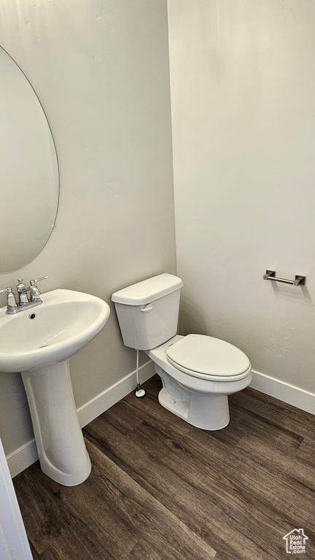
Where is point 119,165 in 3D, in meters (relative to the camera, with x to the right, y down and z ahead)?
(-0.20, -0.61, 1.67)

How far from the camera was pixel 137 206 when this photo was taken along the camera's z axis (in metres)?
1.83

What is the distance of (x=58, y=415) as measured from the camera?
1.34 metres

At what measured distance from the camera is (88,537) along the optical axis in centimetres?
122

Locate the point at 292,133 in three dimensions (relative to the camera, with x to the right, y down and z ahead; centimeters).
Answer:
(64, -69, 148)

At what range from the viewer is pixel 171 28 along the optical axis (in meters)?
1.76

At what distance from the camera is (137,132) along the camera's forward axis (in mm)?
1734

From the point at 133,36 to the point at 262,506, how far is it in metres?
2.29

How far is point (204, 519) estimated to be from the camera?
1.27 m

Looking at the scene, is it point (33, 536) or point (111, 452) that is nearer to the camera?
point (33, 536)

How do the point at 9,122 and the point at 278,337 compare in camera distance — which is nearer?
the point at 9,122

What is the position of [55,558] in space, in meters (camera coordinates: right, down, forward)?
(-0.38, 1.03, 1.16)

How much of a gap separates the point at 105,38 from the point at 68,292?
4.02ft

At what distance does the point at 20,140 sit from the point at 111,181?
48cm

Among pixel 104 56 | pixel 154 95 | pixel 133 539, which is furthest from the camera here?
pixel 154 95

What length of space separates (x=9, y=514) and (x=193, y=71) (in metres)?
2.05

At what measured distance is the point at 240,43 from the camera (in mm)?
1530

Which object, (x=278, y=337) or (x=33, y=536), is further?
(x=278, y=337)

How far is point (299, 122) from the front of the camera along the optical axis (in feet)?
4.75

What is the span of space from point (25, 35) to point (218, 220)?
49.3 inches

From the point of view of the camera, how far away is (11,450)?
57.6 inches

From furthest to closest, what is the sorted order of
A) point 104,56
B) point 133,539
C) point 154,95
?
point 154,95, point 104,56, point 133,539

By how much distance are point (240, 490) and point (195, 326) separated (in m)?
1.04
